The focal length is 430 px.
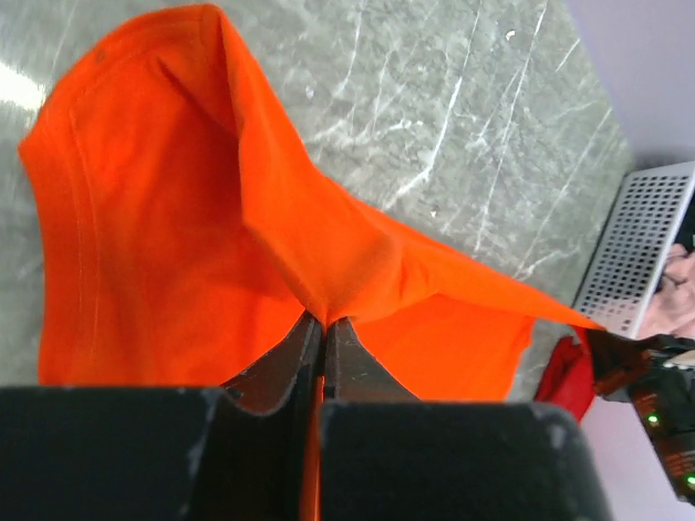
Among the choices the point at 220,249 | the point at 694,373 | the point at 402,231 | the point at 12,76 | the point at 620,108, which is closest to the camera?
the point at 12,76

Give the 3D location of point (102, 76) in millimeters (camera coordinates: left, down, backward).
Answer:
(128, -96, -225)

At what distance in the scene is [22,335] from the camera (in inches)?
9.11

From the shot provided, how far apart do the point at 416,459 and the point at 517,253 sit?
0.56 metres

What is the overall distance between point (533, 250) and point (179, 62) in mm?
489

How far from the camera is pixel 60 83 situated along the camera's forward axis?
0.21 meters

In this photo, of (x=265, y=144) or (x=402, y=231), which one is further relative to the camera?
(x=402, y=231)

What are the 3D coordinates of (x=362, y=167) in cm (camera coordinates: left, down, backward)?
(-1.2, -7.6, -35.5)

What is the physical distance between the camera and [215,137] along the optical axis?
0.853 ft

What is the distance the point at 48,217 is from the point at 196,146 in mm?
87

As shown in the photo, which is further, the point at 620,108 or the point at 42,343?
the point at 620,108

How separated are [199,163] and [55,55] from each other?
0.278ft

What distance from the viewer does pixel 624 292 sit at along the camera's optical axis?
24.99 inches

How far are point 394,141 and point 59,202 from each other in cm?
25.2

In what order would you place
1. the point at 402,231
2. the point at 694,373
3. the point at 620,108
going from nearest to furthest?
the point at 402,231, the point at 694,373, the point at 620,108

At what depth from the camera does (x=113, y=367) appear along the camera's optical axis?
0.25m

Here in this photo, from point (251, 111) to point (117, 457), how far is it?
0.741 ft

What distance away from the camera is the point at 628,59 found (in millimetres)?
528

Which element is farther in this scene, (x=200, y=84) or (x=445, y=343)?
(x=445, y=343)

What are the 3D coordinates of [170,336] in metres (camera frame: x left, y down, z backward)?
(0.110, 0.048, -0.268)

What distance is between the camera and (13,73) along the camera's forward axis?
0.673 ft

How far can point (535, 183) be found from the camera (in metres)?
0.54

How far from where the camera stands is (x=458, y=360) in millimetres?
476
